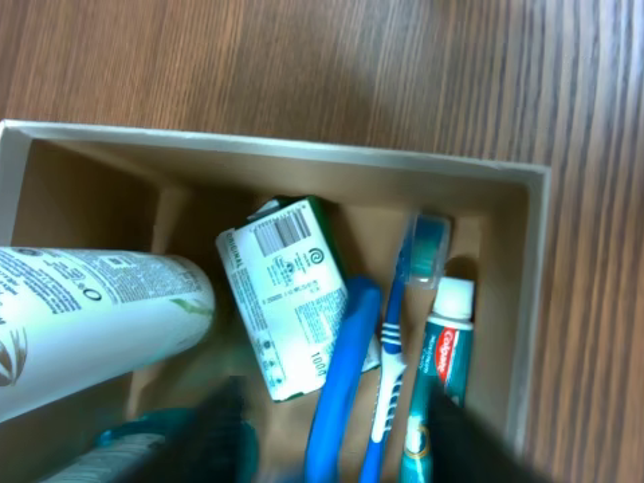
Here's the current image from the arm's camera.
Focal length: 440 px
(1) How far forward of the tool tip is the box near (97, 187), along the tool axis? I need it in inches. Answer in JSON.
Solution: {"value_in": 4.6}
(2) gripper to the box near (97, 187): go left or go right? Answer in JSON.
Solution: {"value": "left"}
